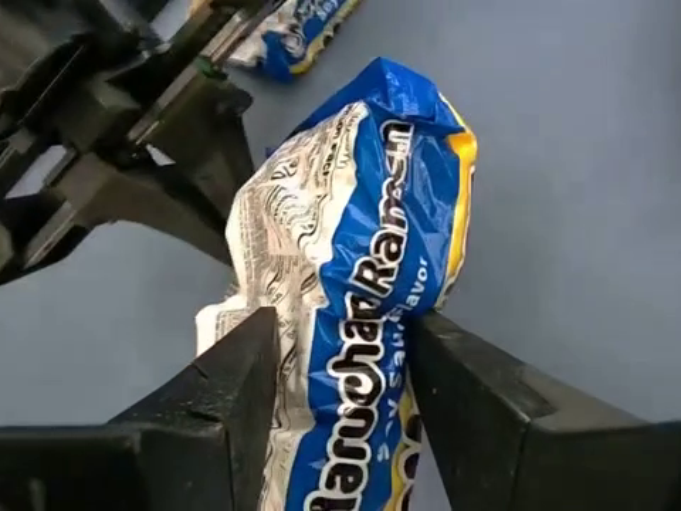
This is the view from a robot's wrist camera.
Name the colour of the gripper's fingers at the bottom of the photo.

Black

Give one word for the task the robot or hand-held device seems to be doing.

Grasping

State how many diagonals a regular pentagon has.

A regular pentagon has five diagonals.

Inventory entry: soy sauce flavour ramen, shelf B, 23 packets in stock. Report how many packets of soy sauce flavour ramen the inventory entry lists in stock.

The entry lists 23 packets in stock.

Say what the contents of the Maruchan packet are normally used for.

Cooking and eating as noodles

The blue-and-white crinkled plastic ramen packet at (348,304) to point (504,297), how far? Round it.

About 7 cm

